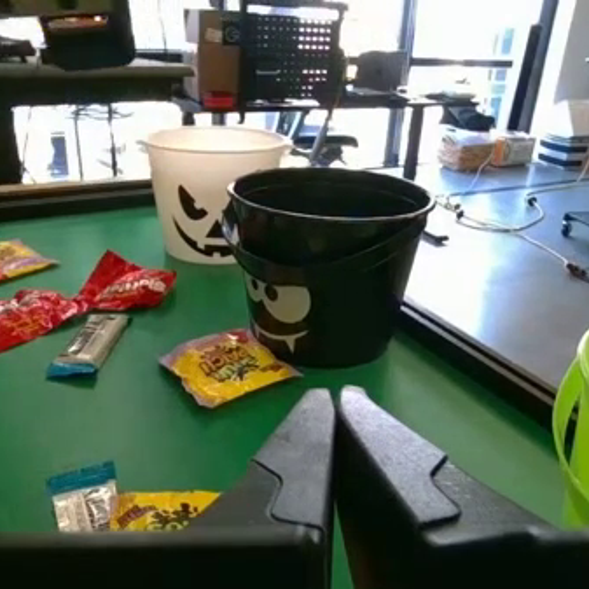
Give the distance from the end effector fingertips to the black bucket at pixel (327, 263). Roughly 10.0 inches.
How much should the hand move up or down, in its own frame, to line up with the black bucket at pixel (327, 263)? Down: 1.5 inches.
